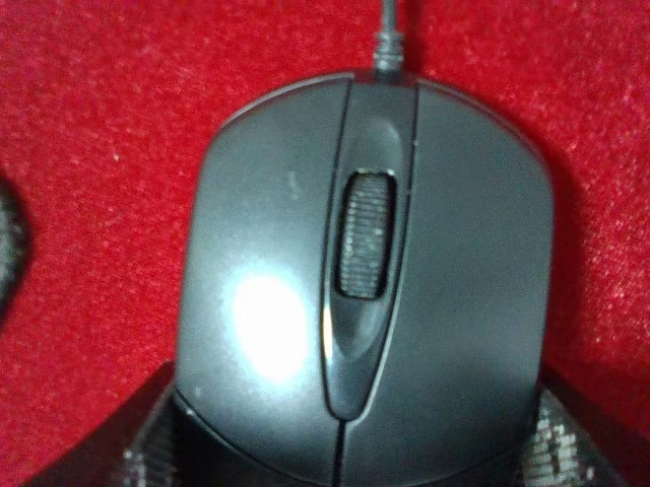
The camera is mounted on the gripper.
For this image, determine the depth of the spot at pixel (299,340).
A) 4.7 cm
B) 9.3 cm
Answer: B
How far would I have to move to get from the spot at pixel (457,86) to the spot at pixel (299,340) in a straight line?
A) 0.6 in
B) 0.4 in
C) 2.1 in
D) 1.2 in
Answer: C
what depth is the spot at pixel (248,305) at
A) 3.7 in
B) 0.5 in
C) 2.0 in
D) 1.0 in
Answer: A
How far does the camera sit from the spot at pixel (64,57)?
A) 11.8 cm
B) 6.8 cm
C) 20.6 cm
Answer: A
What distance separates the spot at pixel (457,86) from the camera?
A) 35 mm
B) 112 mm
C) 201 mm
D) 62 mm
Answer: B
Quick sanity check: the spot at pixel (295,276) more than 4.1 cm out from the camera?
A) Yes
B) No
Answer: A
